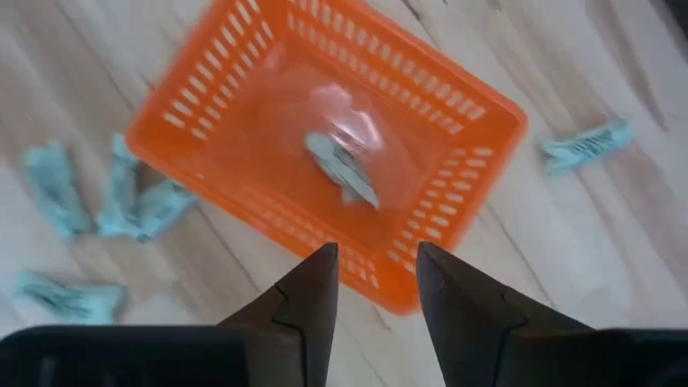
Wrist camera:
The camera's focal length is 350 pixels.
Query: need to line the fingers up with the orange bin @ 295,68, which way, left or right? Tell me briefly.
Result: left
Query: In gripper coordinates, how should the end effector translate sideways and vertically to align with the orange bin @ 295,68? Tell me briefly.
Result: Shift 41 millimetres left and 54 millimetres up.
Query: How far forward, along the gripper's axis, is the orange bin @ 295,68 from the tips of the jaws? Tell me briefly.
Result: Approx. 129 millimetres.
